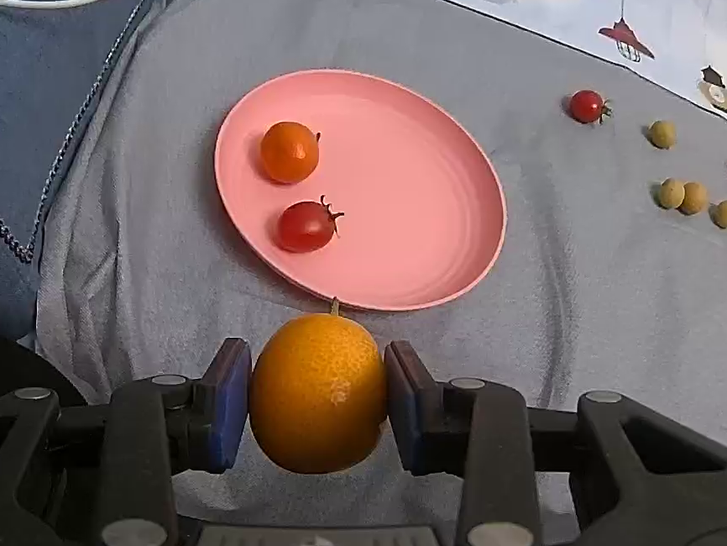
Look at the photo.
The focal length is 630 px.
Prompt: Pulled directly away from the camera, would the yellow-orange citrus lead the way ahead of the red cherry tomato @ (306, 226)?
Response: No.

Prompt: A rangefinder aimed at the red cherry tomato @ (306, 226) accidentally measured the yellow-orange citrus instead. Is the resulting reading for the red cherry tomato @ (306, 226) too low or too high?
Response: Too low.

